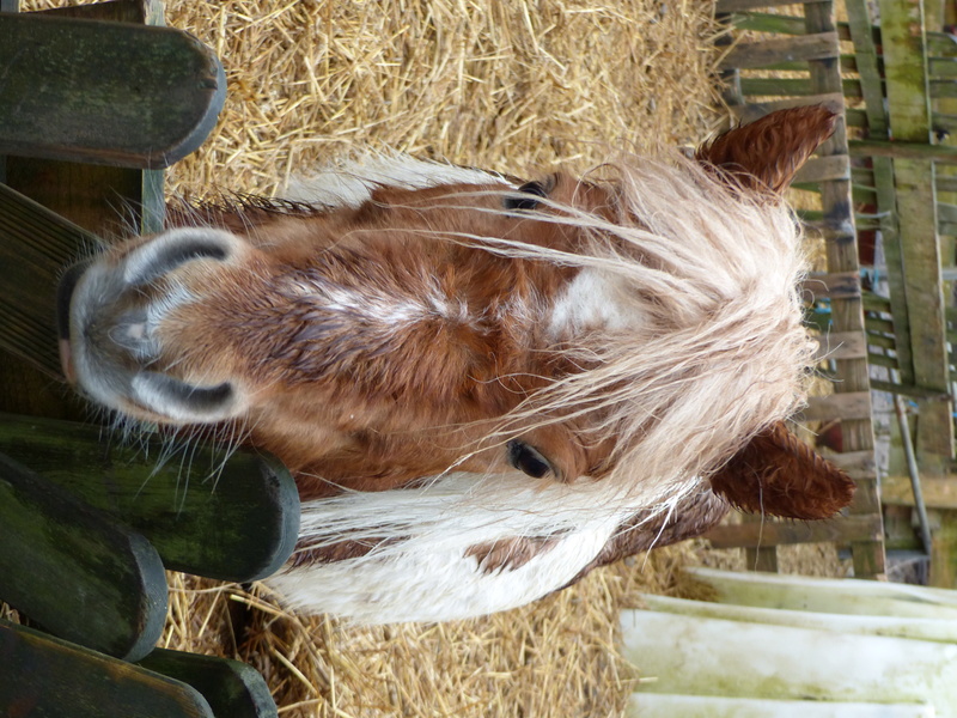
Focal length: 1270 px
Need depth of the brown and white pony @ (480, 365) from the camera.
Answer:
Maybe 799 millimetres.
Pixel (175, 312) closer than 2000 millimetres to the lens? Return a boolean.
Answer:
True
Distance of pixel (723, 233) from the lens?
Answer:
I'd say 889 millimetres.
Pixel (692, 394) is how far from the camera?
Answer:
Approximately 854 millimetres.
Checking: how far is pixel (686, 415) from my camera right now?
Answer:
Pixel (686, 415) sits about 857 millimetres away.
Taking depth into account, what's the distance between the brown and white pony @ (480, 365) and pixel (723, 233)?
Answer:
212 millimetres
